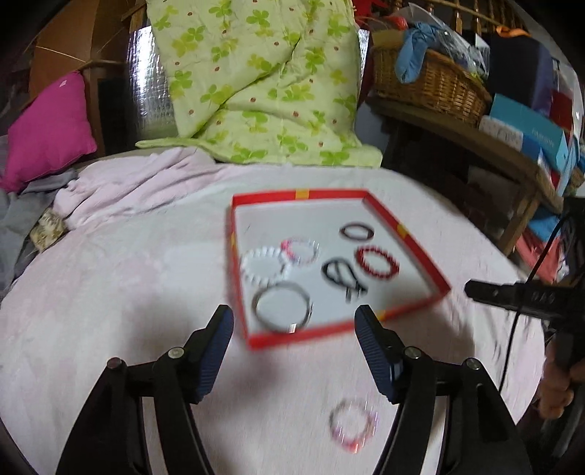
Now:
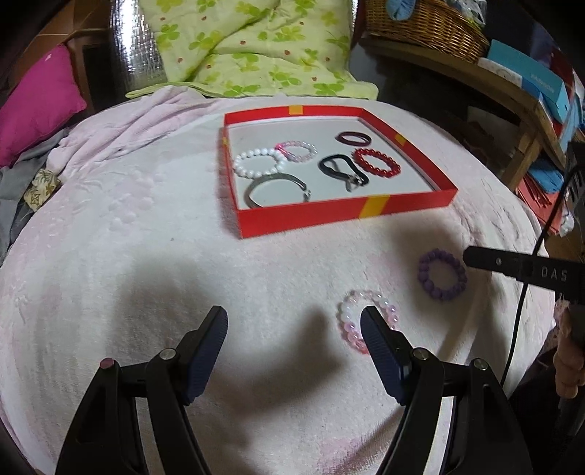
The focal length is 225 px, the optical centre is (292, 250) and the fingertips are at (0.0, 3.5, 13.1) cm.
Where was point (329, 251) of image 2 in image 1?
[326, 366]
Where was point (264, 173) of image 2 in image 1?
[270, 281]
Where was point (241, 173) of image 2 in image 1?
[249, 277]
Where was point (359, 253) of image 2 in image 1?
[352, 367]
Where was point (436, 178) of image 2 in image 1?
[432, 275]
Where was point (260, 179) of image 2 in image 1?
[267, 288]
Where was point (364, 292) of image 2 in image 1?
[353, 400]
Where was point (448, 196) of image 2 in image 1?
[441, 295]
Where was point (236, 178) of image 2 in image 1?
[244, 283]
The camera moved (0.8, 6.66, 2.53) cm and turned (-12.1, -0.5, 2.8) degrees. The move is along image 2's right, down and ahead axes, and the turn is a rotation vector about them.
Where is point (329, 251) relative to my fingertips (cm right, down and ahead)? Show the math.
Match in image 1: (326, 366)
Lens distortion: too large to triangulate
Depth ≈ 18.8 cm
Right of the camera = (x - centre x) · depth / focal length = (329 - 292) · 18.8 / 225 = 3.1 cm
Down from the camera = (y - centre y) · depth / focal length = (251 - 250) · 18.8 / 225 = 0.1 cm
From the fingertips = (right, down, depth) - fingertips = (3.1, 0.1, 18.8) - (0.0, 3.5, 13.1) = (3.1, -3.4, 5.7) cm
Would closing now pinch that exact spot? no
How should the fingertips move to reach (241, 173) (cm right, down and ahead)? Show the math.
Match in image 1: (249, 277)
Lens distortion: too large to triangulate
Depth ≈ 23.7 cm
Right of the camera ≈ -5.6 cm
Down from the camera ≈ -8.7 cm
From the fingertips = (right, down, depth) - fingertips = (-5.6, -8.7, 23.7) - (0.0, 3.5, 13.1) = (-5.6, -12.2, 10.6) cm
Would closing now pinch that exact spot? no
